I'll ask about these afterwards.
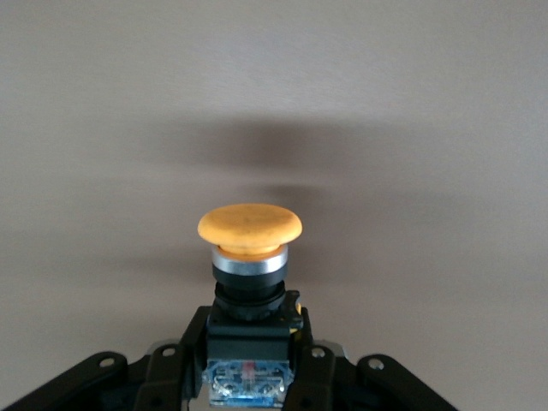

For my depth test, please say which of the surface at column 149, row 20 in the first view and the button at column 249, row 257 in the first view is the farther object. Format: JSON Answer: {"answer": "surface at column 149, row 20 in the first view"}
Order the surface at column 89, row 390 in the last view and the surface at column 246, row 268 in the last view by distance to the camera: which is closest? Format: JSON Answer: {"answer": "surface at column 89, row 390 in the last view"}
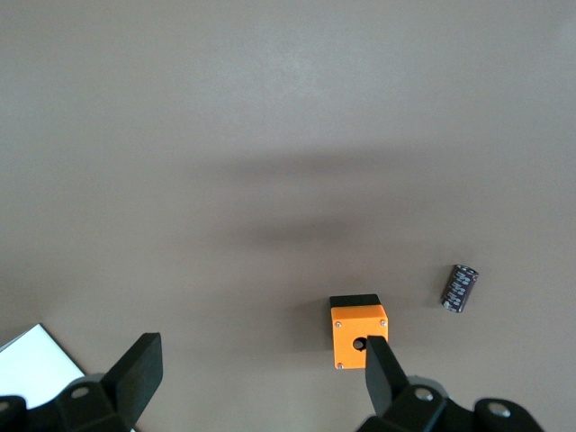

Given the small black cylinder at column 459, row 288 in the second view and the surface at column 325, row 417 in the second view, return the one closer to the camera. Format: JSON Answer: {"answer": "small black cylinder at column 459, row 288 in the second view"}
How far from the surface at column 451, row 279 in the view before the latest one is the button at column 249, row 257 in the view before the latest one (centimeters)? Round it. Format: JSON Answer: {"answer_cm": 18}
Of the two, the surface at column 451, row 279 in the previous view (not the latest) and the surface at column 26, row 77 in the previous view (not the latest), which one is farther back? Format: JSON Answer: {"answer": "surface at column 451, row 279 in the previous view (not the latest)"}
